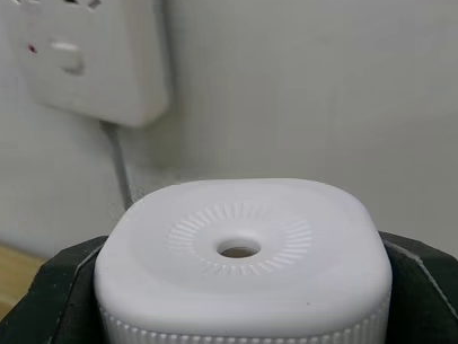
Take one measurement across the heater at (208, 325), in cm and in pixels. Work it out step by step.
Real size ≈ 4.9 cm
Edge pixels: (103, 325), (386, 325)
Size in pixels = 386 − 103 = 283 px
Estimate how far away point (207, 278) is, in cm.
7.5
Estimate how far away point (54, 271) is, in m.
0.079
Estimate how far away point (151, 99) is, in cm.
21.5
